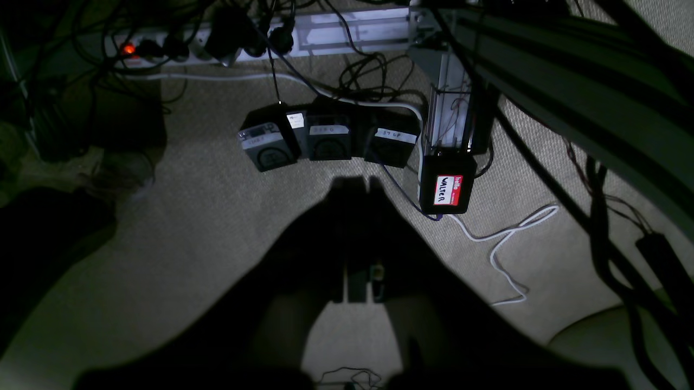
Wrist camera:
Query: Not the pixel distance, the real one: how far is pixel (229, 54) from the power strip at (163, 49)?
[A] 2.2 in [B] 1.1 in [C] 4.3 in [D] 8.3 in
Result: [C] 4.3 in
Query: Given pixel (229, 54) and pixel (169, 220), return the one closer to the camera.
[A] pixel (229, 54) [B] pixel (169, 220)
Result: [A] pixel (229, 54)
Query: i need the depth for the power strip at (163, 49)
[A] 17.5 in [B] 59.1 in [C] 32.2 in
Result: [A] 17.5 in
Query: Tell me if pixel (147, 238) is nearer to the camera than 20 in.
[A] No [B] Yes
Result: [A] No
Query: Give me the depth of pixel (442, 65).
[A] 18.8 in [B] 84.6 in [C] 39.9 in [D] 179.6 in
Result: [A] 18.8 in
Query: What's the length of the vector from pixel (335, 145) to pixel (147, 238)?
[A] 12.6 in [B] 92.1 in [C] 47.4 in [D] 24.4 in
Result: [D] 24.4 in
